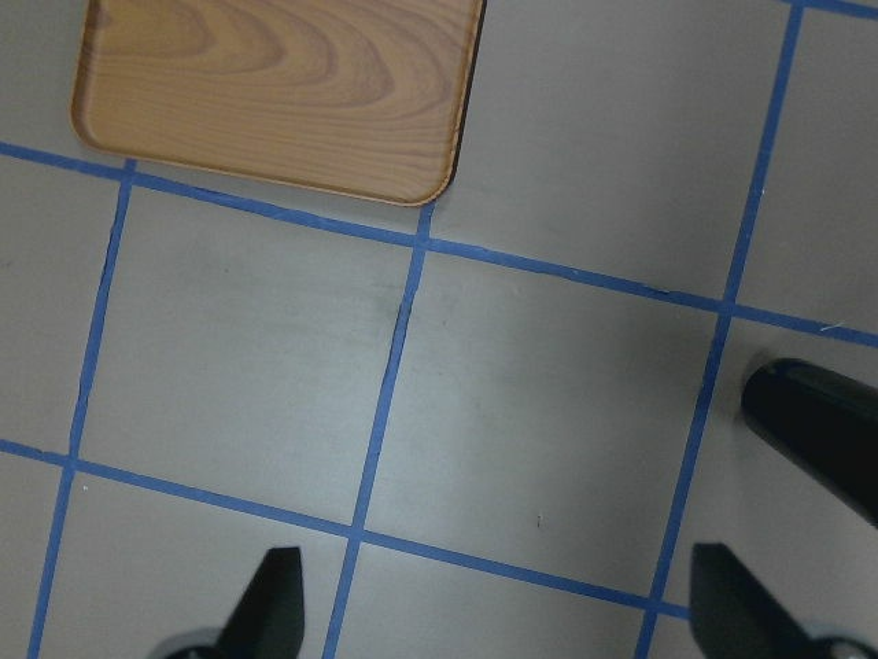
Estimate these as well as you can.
<question>On the wrist camera, does the arm need to shift up or down to be pointed dead at the wooden tray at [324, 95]?</question>
<answer>Nudge it up.</answer>
<question>I need the approach-axis distance from the fingertips to the wooden tray. I need it in millimetres.</question>
<answer>The wooden tray: 361 millimetres.</answer>
<question>lateral offset of the wooden tray from the end effector's fingertips. I need it in millimetres.</question>
<answer>Maybe 105 millimetres left.</answer>
